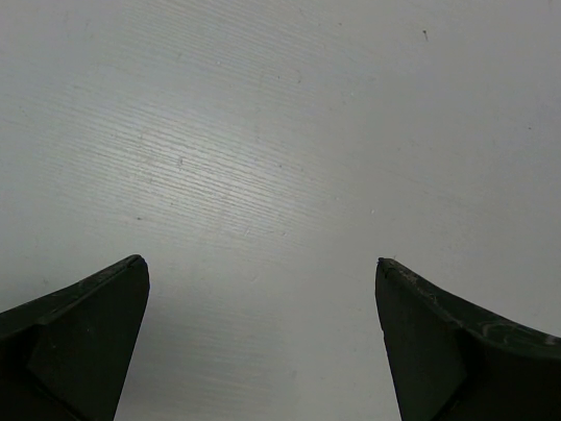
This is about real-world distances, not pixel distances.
The spot at (394,230) lies at a distance from the spot at (447,417) of about 285 mm.
Comparing the spot at (193,323) and the spot at (447,417), the smaller distance from the camera belongs to the spot at (447,417).
Out of the spot at (494,148) and the spot at (210,43), the one further from the camera is the spot at (494,148).
The photo places the spot at (366,286) at a depth of 353 mm.
A straight line from the spot at (366,286) to the spot at (494,148) would be 195 mm long.
